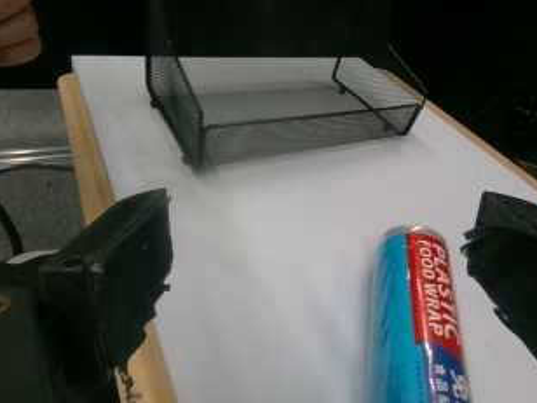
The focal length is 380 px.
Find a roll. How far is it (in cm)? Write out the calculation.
Pixel: (419, 316)
Edge pixels: (372, 314), (455, 314)
Apparent size = 455 - 372 = 83 px
Physical size ~ 5.4 cm
Distance from the camera = focal length * physical size / apparent size = 380 * 5.4 / 83 = 24.7 cm
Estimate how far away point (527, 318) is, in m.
0.07
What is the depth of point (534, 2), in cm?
160.8
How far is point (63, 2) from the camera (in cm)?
109.6
